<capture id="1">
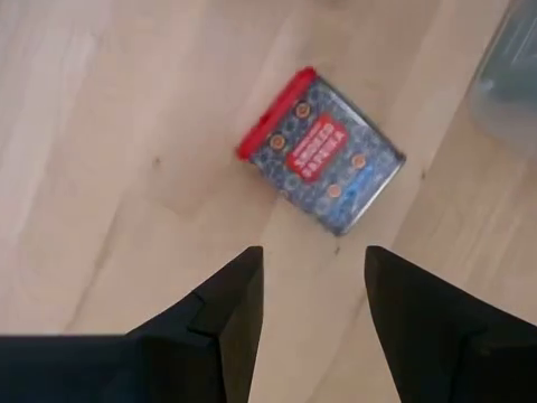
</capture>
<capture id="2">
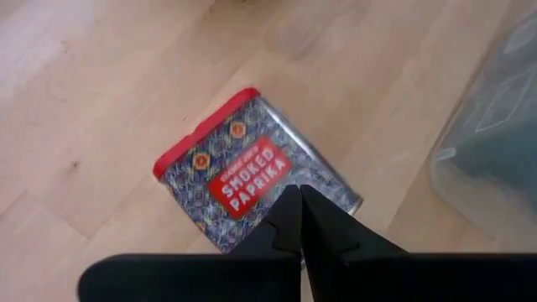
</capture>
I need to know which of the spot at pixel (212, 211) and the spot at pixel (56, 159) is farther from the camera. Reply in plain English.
As for the spot at pixel (212, 211) and the spot at pixel (56, 159), the farther away is the spot at pixel (56, 159).
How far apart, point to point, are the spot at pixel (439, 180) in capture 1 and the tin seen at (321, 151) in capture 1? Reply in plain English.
The spot at pixel (439, 180) in capture 1 and the tin seen at (321, 151) in capture 1 are 11.3 cm apart.
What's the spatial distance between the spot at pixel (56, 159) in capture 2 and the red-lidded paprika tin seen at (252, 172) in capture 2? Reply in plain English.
The actual distance between the spot at pixel (56, 159) in capture 2 and the red-lidded paprika tin seen at (252, 172) in capture 2 is close to 11.6 cm.
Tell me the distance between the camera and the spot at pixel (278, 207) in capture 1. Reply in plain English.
Along the camera's viewing axis, the spot at pixel (278, 207) in capture 1 is 25.2 cm out.
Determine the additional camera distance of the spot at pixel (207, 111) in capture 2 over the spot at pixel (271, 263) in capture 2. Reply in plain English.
Depth-wise, the spot at pixel (207, 111) in capture 2 exceeds the spot at pixel (271, 263) in capture 2 by 13.8 cm.
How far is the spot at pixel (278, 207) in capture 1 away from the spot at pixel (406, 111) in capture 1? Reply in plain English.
Measured point to point, the spot at pixel (278, 207) in capture 1 and the spot at pixel (406, 111) in capture 1 are 11.6 cm apart.
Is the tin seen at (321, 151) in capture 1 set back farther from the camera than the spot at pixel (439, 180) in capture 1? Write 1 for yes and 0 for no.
0
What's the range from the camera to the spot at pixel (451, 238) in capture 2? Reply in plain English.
The z-distance from the camera to the spot at pixel (451, 238) in capture 2 is 17.6 cm.
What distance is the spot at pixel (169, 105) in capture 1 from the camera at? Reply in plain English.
The camera is separated from the spot at pixel (169, 105) in capture 1 by 23.3 cm.
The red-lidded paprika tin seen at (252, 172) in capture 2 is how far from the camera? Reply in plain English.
The red-lidded paprika tin seen at (252, 172) in capture 2 appears at a camera distance of 12.7 cm.
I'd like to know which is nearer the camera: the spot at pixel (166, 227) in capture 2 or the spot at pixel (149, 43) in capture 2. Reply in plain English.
In the depth comparison of the spot at pixel (166, 227) in capture 2 and the spot at pixel (149, 43) in capture 2, the closer one is the spot at pixel (166, 227) in capture 2.
